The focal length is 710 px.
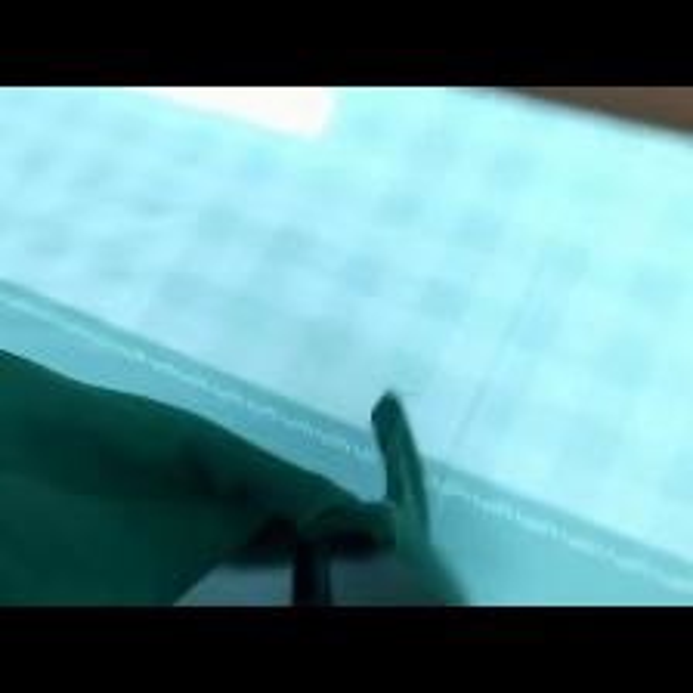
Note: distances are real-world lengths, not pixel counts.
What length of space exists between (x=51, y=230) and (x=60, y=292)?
0.251 feet

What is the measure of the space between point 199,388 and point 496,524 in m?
0.281

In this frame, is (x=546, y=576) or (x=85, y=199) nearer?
(x=546, y=576)

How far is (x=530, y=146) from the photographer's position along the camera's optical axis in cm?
66.6

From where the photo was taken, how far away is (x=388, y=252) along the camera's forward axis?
65.4 centimetres

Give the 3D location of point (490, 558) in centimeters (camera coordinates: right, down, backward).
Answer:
(14.5, 13.3, -54.5)

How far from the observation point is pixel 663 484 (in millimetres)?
539

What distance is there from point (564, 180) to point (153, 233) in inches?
15.50

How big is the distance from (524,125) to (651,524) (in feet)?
1.255

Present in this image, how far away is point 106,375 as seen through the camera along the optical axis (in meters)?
0.666

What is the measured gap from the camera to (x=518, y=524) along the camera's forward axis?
549 mm

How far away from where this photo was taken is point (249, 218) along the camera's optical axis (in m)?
0.693

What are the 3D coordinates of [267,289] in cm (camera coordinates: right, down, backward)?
(-3.1, -8.9, -66.2)

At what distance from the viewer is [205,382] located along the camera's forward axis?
64.3 centimetres

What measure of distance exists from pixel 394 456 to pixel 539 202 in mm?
271

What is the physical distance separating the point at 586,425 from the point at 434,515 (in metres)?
0.140

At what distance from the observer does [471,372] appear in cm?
59.9

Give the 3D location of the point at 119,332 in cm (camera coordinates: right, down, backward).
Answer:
(-17.4, -5.0, -67.7)

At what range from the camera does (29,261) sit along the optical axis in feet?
2.385
